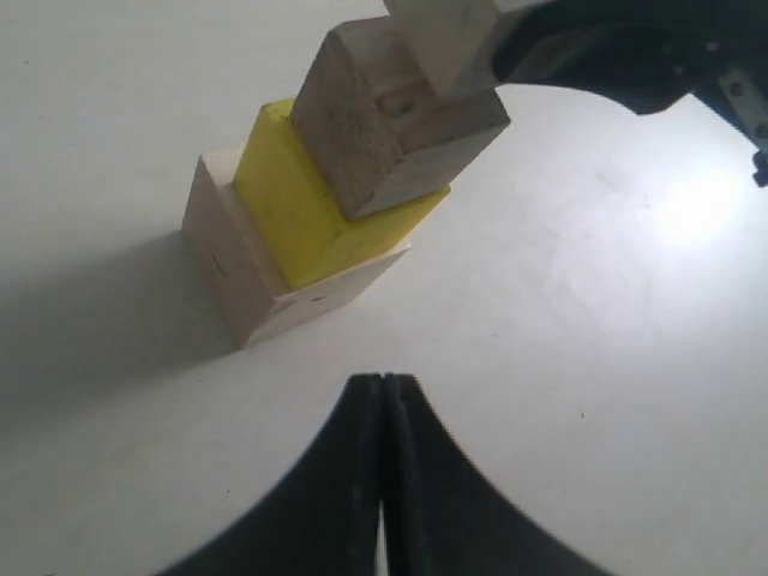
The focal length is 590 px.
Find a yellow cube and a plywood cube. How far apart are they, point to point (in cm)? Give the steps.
Yellow cube: pixel (286, 195), depth ~ 23.7 cm
Plywood cube: pixel (388, 143), depth ~ 18.4 cm
Offset across the image ~ 4.2 cm
Depth offset = 23.7 - 18.4 = 5.3 cm
Straight-line distance = sqrt(offset across the image**2 + depth offset**2) = sqrt(4.2**2 + 5.3**2) = 6.8 cm
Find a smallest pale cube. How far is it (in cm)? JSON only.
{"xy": [259, 306], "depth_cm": 27.8}
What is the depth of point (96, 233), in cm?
32.1
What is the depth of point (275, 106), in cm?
22.9
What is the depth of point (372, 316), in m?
0.37
